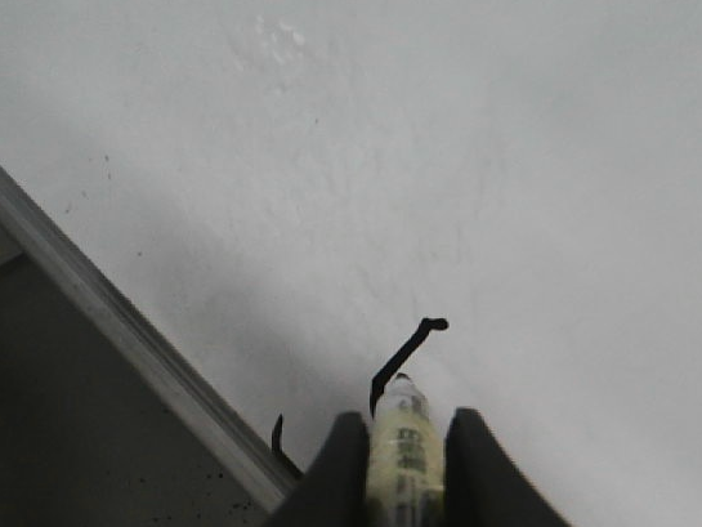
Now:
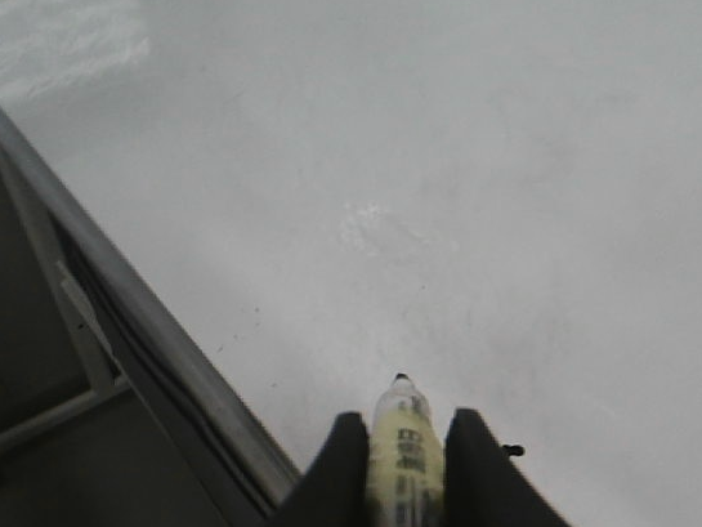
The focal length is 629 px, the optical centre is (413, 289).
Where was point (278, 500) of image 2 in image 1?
[160, 391]
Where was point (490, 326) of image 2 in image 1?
[404, 170]
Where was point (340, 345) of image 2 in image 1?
[217, 201]
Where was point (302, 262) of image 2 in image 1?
[156, 90]
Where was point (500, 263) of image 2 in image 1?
[416, 83]
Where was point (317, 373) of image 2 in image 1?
[191, 237]
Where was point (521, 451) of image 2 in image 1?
[445, 323]
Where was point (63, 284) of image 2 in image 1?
out of view
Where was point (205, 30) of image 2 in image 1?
out of view
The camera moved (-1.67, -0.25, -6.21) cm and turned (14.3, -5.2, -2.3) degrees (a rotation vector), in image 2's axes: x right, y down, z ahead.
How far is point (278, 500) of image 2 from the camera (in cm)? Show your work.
Same point in image 1: (160, 391)
Lens distortion: small
Without the rotation = (160, 391) rotated by (-14.3, 5.2, 2.3) degrees = (202, 546)
Parallax in x = 202 - 278 = -76 px
Pixels from centre = 202 - 413 = -211 px
Depth = (focal length · move right - pixels from centre · move ahead) / parallax = (629 · (-1.67) - (-211) · (-6.21)) / (-76) = (-1050.43 - 1310.31) / (-76) = -2360.74 / (-76) = 31.1 cm
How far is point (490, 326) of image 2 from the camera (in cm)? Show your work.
Same point in image 1: (404, 170)
Lens distortion: small
Without the rotation = (404, 170) rotated by (-14.3, 5.2, 2.3) degrees = (463, 329)
Parallax in x = 463 - 490 = -27 px
Pixels from centre = 463 - 413 = 50 px
Depth = (focal length · move right - pixels from centre · move ahead) / parallax = (629 · (-1.67) - 50 · (-6.21)) / (-27) = (-1050.43 - (-310.5)) / (-27) = -739.93 / (-27) = 27.4 cm
